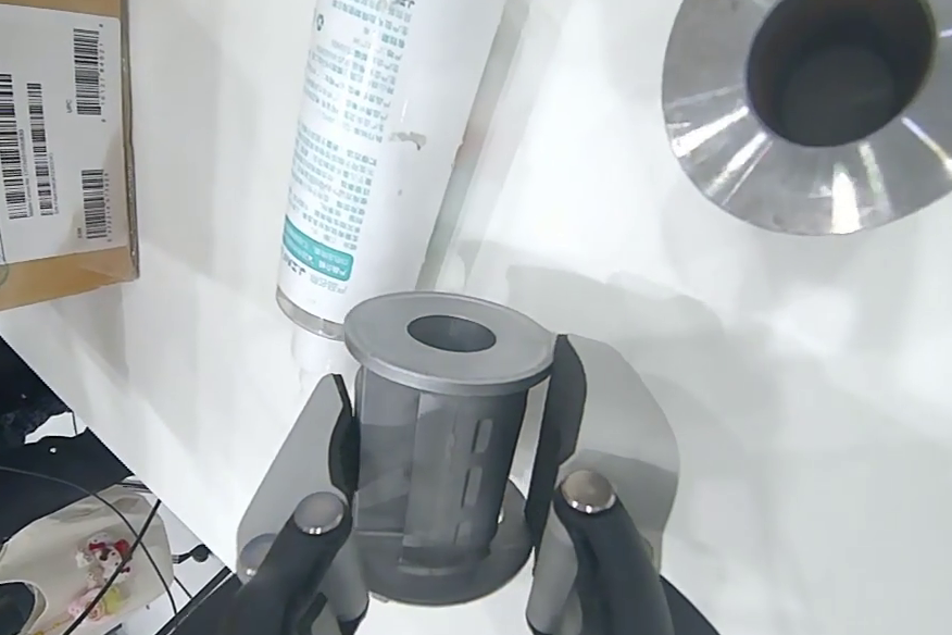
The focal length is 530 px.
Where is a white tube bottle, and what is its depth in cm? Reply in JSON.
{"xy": [409, 10], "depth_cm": 9.8}
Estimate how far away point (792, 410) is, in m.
0.12
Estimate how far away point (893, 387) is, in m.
0.10
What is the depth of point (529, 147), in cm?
13.1
